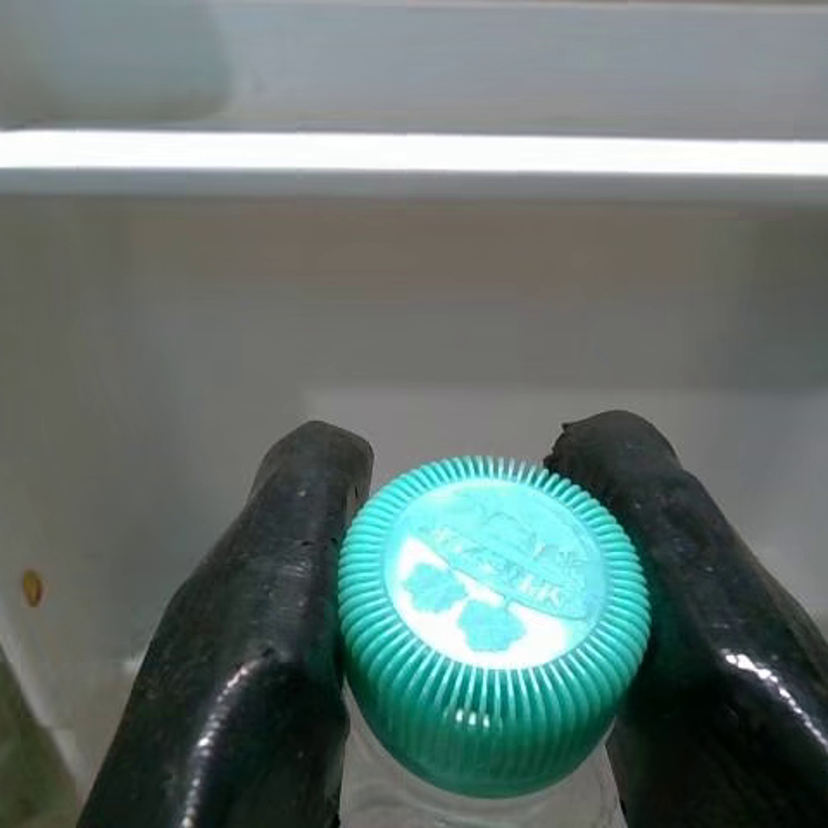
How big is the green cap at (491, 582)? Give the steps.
Physical span ≈ 3.3 cm
Edge pixels: (479, 458), (513, 794)
Apparent span = √((513 − 479)² + (794 − 458)²) = 338 px
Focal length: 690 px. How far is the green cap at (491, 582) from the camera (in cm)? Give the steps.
Distance from the camera = focal length × physical span ÷ apparent span = 690 × 3.3 ÷ 338 = 6.7 cm
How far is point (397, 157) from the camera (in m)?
0.178
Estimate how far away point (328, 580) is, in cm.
6.6
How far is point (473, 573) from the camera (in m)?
0.067
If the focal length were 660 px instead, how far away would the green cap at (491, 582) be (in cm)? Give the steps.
Distance from the camera = focal length × physical span ÷ apparent span = 660 × 3.3 ÷ 338 = 6.4 cm
